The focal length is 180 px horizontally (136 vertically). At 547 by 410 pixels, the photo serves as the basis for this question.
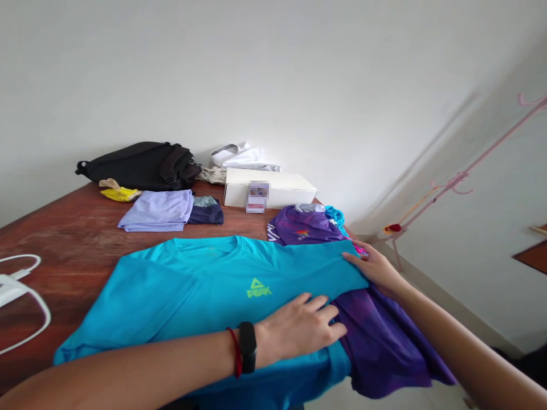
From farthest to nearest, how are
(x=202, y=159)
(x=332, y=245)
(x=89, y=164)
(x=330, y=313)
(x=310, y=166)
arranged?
(x=310, y=166), (x=202, y=159), (x=89, y=164), (x=332, y=245), (x=330, y=313)

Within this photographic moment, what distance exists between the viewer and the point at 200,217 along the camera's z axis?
0.526 meters

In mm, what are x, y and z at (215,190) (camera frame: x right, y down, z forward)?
(-265, -85, 767)

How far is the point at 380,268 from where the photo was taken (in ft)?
1.242

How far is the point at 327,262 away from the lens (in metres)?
0.443

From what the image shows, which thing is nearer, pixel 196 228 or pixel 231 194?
pixel 196 228

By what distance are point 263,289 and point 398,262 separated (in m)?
1.720

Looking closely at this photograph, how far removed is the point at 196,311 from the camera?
0.985ft

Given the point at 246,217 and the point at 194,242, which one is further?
the point at 246,217

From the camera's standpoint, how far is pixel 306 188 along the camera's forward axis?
0.679m

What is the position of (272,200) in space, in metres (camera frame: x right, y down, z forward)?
(-0.004, -0.021, 0.655)

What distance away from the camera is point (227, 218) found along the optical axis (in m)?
0.589

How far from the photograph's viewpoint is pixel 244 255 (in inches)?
17.54

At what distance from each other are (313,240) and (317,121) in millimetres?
951

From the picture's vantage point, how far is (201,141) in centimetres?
97.8

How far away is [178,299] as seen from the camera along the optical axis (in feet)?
1.013

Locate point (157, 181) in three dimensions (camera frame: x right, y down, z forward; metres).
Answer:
(-0.427, -0.117, 0.595)

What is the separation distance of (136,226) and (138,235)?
0.033m

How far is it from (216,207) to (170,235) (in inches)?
7.82

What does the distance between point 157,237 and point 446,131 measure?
5.257 ft

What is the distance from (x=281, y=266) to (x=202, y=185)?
61.7 centimetres

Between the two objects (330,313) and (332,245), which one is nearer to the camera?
(330,313)

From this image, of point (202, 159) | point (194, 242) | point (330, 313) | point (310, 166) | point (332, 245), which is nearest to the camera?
point (330, 313)
